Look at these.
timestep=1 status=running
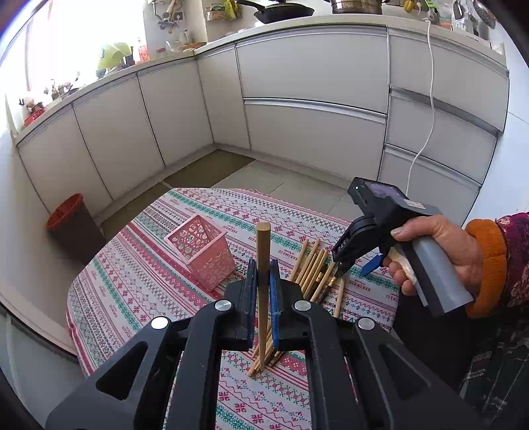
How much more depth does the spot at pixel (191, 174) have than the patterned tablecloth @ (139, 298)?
35.3 inches.
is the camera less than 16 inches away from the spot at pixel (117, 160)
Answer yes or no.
No.
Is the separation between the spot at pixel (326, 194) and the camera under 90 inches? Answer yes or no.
Yes.
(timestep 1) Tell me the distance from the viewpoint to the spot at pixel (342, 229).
15.8 inches.
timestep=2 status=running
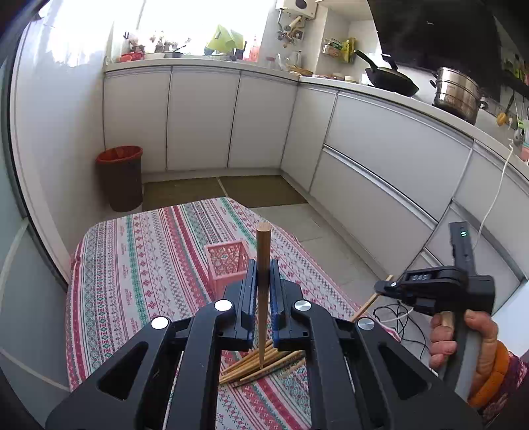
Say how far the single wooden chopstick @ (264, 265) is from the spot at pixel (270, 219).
38.8 inches.
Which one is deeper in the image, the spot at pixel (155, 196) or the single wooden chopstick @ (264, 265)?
The spot at pixel (155, 196).
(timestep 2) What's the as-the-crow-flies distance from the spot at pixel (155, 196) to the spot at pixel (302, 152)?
37.1 inches.
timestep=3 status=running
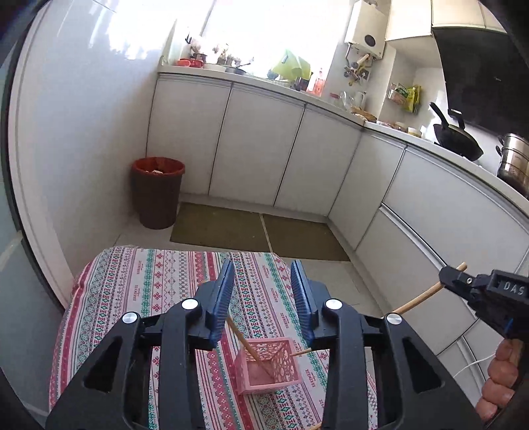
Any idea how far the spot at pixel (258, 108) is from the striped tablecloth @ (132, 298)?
38.6 inches.
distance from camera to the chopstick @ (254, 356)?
9.2 inches.
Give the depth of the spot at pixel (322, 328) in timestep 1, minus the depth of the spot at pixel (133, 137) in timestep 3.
-26.5 inches.
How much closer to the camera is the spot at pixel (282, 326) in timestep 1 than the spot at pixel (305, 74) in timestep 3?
41.8 inches.
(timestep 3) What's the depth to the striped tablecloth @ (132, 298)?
12.9 inches.
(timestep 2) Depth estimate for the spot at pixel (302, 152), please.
48.9 inches.
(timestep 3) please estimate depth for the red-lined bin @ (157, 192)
31.9 inches.
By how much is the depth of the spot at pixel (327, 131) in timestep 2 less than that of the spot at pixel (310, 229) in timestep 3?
12.5 inches.
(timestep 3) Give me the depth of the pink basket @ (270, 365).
11.5 inches.
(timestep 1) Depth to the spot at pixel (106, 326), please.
10.7 inches.
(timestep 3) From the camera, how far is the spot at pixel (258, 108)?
37.2 inches.
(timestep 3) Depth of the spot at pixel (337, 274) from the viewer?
39.5 inches.
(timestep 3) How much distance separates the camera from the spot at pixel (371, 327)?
2.7 inches.
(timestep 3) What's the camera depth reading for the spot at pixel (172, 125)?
36.0 inches.
